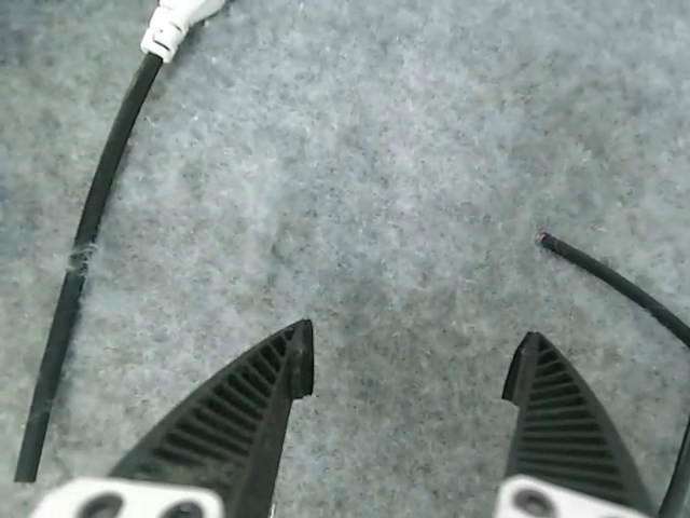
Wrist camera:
Depth to the surface at (521, 113), please. [centimeters]
Answer:
17.0
Depth of the surface at (336, 123) from the viewer? [centimeters]
Answer:
16.4
Guess how far the surface at (318, 107) is from the lens. [centimeters]
Answer:
16.4
Give an estimate of the distance between the surface at (318, 107) and the surface at (497, 244). [centimeters]
Answer:
7.5
Can you estimate how far the surface at (336, 123) is from the surface at (521, 113)? [centimeters]
Answer:
6.4
